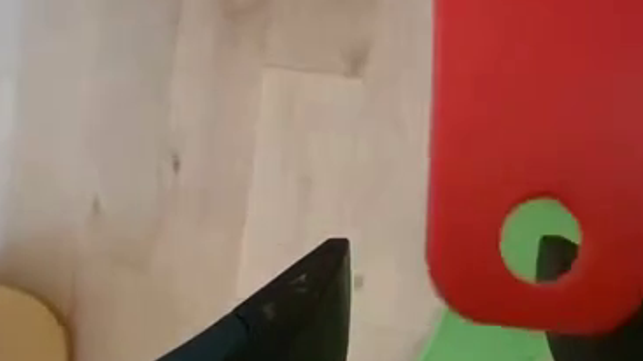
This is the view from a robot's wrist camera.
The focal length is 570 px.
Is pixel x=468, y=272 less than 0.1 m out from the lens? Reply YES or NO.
YES.
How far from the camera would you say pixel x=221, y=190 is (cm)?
It's roughly 25.5 cm from the lens.
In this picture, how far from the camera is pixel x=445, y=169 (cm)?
Estimated at 6.7 cm.
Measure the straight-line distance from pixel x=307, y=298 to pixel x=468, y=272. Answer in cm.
Looks like 2.3 cm.
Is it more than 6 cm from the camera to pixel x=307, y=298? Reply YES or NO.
YES.
